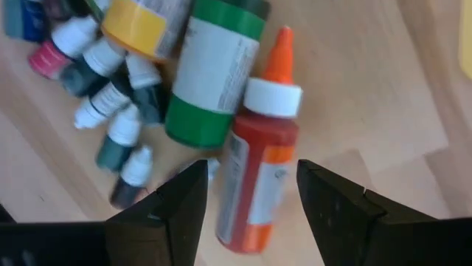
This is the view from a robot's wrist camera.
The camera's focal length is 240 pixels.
**What is the separation between the fingertips and the red-orange bottle at <257, 162> in cm? Just the number.**
0.8

